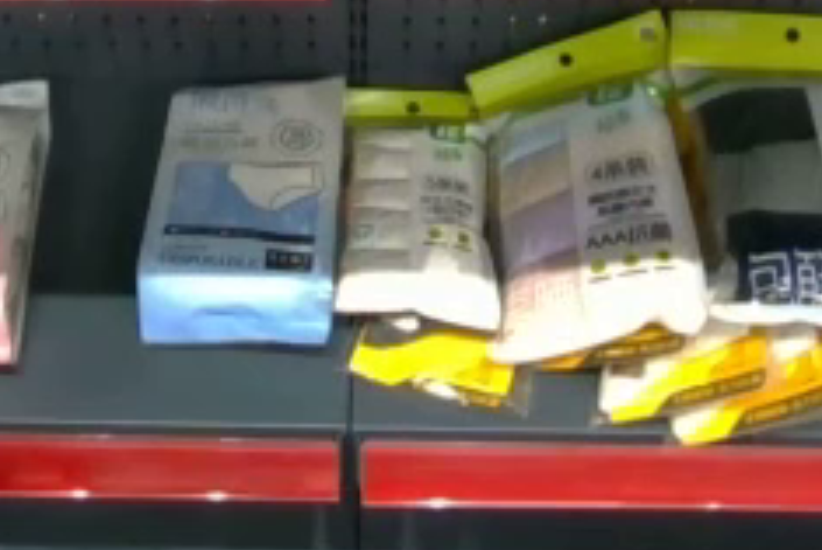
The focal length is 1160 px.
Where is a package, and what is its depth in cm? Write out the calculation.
Pixel: (243, 215)
Opposite edges: (153, 208), (338, 212)
Apparent size = sqrt((338 - 153)^2 + (212 - 208)^2) = 185 px
Physical size ≈ 11.7 cm
Distance from the camera = focal length * physical size / apparent size = 1160 * 11.7 / 185 = 73.4 cm
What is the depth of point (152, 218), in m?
0.725
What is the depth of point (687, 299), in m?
0.650
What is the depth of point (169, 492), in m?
0.702
